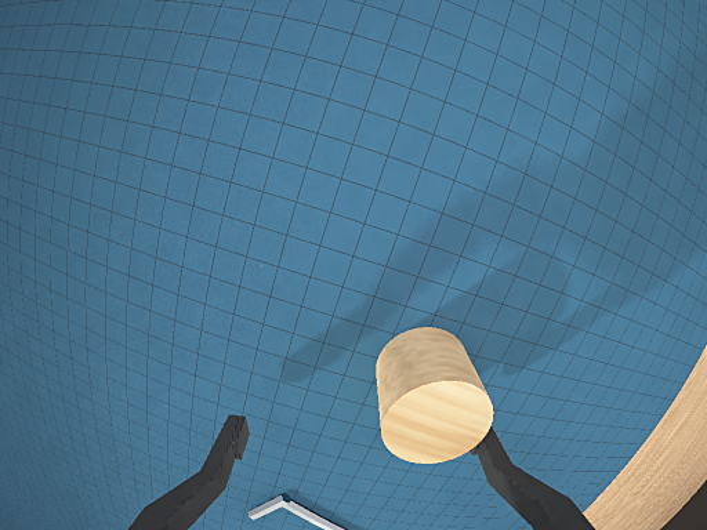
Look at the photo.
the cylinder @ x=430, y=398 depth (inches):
4
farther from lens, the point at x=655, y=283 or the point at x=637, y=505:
point at x=637, y=505
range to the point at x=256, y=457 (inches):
6
